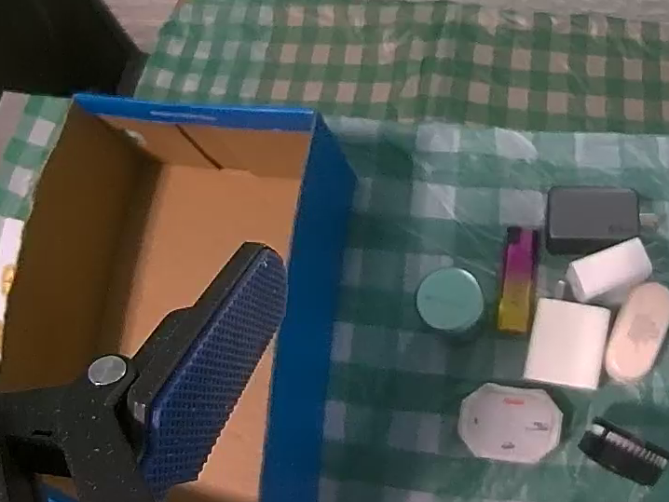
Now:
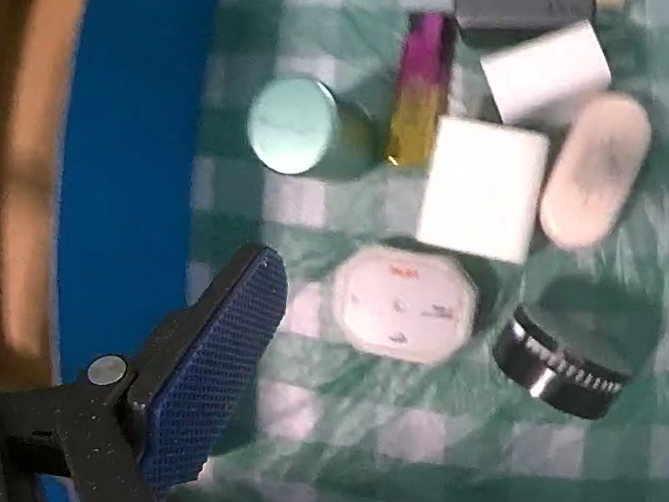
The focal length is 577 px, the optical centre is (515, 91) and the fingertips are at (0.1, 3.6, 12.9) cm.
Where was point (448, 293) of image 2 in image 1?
[545, 413]
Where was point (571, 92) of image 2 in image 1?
[626, 282]
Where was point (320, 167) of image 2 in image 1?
[471, 329]
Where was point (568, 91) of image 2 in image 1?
[624, 282]
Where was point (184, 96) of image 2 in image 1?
[331, 277]
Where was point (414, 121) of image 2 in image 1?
[515, 302]
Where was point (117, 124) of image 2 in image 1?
[307, 292]
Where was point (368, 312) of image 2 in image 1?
[486, 429]
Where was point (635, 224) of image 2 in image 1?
[665, 366]
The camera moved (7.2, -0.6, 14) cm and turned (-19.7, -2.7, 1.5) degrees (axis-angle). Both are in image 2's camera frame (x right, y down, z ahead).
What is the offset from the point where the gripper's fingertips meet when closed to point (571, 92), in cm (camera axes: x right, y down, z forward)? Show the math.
Same point in image 1: (626, 282)
Lens distortion: too large to triangulate
Estimated depth ≈ 24.4 cm
Right of the camera = (x - centre x) × depth / focal length = (571 - 515) × 24.4 / 577 = 2.4 cm
Down from the camera = (y - centre y) × depth / focal length = (92 - 91) × 24.4 / 577 = 0.0 cm
From the fingertips = (right, down, depth) - fingertips = (2.4, 0.0, 24.4) - (0.1, 3.6, 12.9) = (2.3, -3.6, 11.5) cm
If I closed now, would that point be between the fingertips? no
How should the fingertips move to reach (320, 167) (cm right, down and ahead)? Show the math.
Same point in image 1: (471, 329)
Lens distortion: large, but it mostly cancels out here
Without the rotation = (471, 329) rotated by (19.7, 2.7, -1.5) degrees = (504, 119)
Disparity in x = 504 - 320 = 184 px
Pixels from centre = 504 - 515 = -11 px
Depth = (focal length × move right - pixels from centre × move ahead) / disparity = (577 × 7.2 - (-11) × 14) / 184 = (4154.4 - (-154)) / 184 = 4308.4 / 184 = 23.4 cm
Right of the camera ≈ -8.3 cm
Down from the camera ≈ 3.2 cm
From the fingertips = (right, down, depth) - fingertips = (-8.3, 3.2, 23.4) - (0.1, 3.6, 12.9) = (-8.4, -0.4, 10.5) cm
If I closed now, would that point be between the fingertips? no
